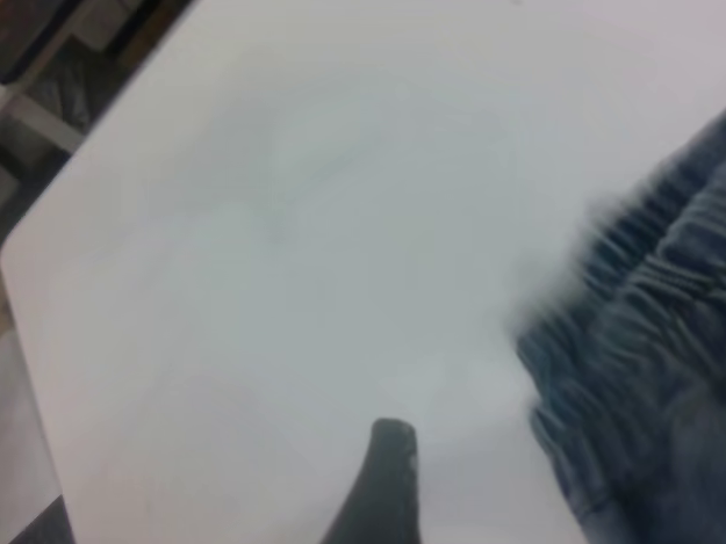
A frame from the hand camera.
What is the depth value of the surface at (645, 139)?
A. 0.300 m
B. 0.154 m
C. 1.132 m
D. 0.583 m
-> A
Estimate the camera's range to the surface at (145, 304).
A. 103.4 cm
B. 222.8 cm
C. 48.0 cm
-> C
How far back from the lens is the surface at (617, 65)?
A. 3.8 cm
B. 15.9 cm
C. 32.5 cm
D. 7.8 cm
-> C
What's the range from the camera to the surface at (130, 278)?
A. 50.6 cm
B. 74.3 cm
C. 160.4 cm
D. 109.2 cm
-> A
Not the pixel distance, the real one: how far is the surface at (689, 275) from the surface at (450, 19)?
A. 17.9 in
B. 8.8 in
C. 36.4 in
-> B
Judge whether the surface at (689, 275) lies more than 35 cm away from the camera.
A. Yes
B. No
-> B
